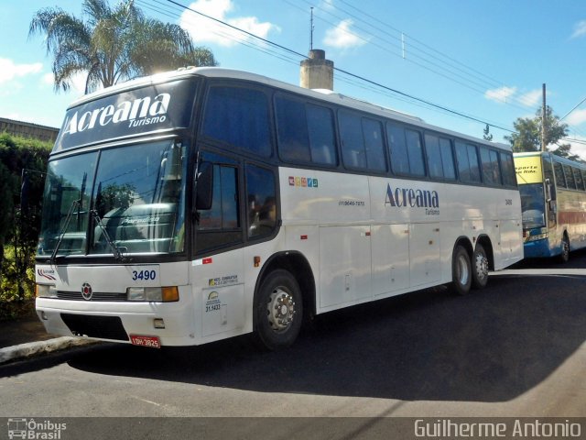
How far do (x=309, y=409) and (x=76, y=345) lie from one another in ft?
13.0

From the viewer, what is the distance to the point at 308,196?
296 inches

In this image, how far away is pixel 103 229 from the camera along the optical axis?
5973 mm

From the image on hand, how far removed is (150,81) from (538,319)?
6.80 metres

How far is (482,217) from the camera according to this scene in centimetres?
1272

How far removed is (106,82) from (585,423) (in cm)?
1786

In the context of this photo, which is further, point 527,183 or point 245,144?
point 527,183

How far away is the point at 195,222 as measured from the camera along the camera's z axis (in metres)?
5.77

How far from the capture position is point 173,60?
18.2 metres

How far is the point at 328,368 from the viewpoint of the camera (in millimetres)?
6242

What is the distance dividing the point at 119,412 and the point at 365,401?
2211 mm

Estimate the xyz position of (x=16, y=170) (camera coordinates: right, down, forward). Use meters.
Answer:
(-4.53, -0.82, 9.09)

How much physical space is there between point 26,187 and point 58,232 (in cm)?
84

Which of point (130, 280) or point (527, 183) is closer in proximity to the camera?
point (130, 280)

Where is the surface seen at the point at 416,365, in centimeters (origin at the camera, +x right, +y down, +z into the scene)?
(140, 165, 631)

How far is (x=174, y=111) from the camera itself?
19.8 ft

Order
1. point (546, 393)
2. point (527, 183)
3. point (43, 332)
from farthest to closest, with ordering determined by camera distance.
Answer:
point (527, 183), point (43, 332), point (546, 393)

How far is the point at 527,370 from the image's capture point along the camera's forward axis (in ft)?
19.9

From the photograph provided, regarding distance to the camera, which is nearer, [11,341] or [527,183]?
[11,341]

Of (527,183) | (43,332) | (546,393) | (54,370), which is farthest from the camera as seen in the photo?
(527,183)

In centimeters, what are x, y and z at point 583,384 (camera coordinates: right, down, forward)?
(295, 167, 563)

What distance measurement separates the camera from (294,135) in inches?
294

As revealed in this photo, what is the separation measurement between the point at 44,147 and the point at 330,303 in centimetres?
572
